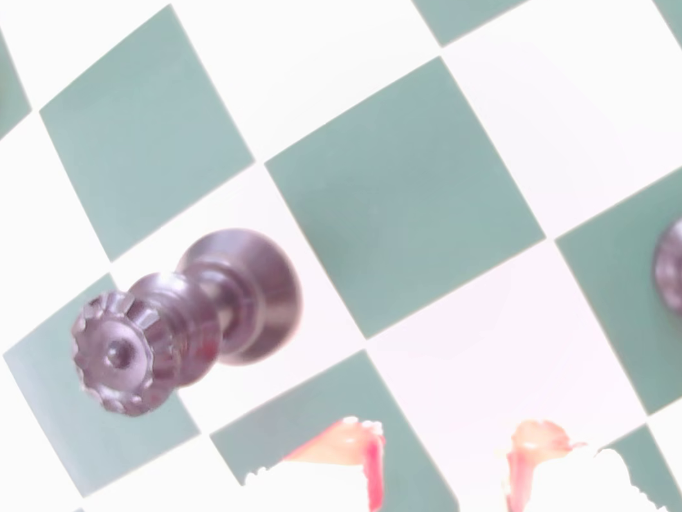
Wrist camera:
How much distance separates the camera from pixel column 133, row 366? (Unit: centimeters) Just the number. 9.3
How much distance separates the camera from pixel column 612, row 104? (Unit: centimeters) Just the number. 12.6
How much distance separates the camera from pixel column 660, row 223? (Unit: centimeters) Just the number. 12.6
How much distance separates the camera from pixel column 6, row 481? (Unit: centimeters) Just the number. 16.0
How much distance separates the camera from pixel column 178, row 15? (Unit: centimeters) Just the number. 13.9
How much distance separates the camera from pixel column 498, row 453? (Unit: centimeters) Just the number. 13.6
